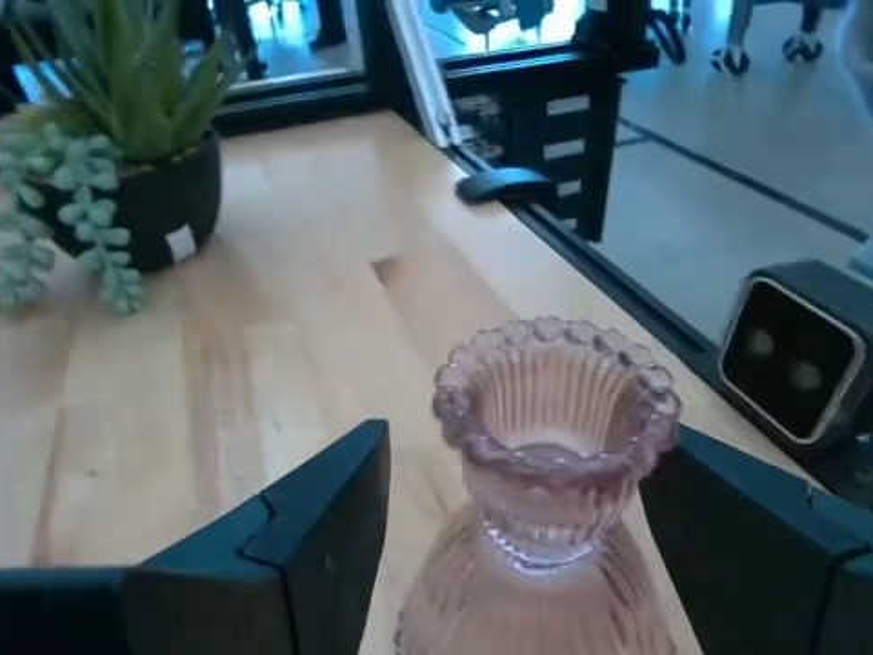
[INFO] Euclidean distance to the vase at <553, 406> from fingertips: 10 mm
